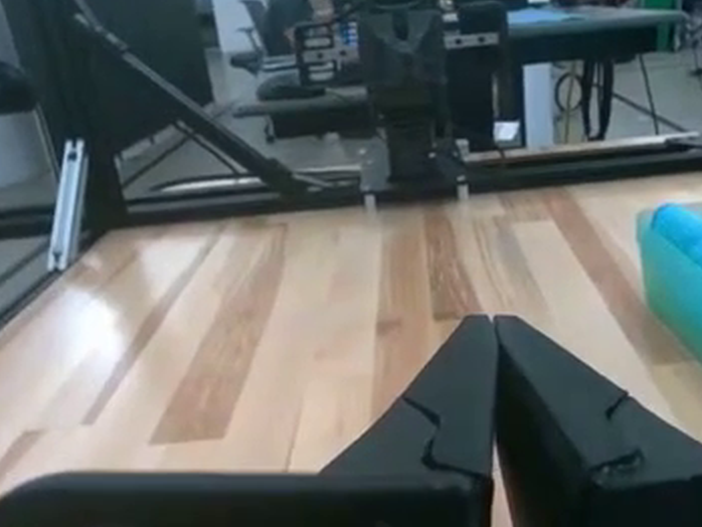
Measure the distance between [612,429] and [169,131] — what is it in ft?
2.727

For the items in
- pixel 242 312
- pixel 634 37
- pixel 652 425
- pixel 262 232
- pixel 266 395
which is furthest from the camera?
pixel 634 37

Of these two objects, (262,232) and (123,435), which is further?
(262,232)

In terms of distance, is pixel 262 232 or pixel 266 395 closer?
pixel 266 395

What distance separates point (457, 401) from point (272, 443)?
1.058 ft

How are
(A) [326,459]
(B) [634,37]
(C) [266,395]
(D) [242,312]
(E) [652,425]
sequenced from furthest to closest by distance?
(B) [634,37]
(D) [242,312]
(C) [266,395]
(A) [326,459]
(E) [652,425]

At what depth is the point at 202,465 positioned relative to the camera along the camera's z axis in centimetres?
37.4

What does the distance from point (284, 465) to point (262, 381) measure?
0.277ft

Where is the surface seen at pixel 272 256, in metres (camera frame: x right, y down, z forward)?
(-0.074, -0.008, 0.653)

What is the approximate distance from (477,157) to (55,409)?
57.6 cm

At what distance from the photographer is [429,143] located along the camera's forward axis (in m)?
0.744

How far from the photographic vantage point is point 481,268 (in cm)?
55.9

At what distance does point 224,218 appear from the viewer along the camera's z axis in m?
0.795

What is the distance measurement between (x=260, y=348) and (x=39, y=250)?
41.0 centimetres

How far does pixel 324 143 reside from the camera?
107.7 centimetres

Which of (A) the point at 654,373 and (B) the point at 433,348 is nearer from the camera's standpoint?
(A) the point at 654,373

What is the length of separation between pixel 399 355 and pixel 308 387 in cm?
6.4

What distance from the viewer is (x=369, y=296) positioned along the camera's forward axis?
53.8 centimetres

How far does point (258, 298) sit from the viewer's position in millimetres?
565

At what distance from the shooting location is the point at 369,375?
0.430m

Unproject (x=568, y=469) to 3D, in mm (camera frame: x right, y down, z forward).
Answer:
(22, 21, 67)

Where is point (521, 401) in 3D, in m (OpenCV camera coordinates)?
(0.022, 0.018, 0.083)

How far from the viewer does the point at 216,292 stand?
592 millimetres
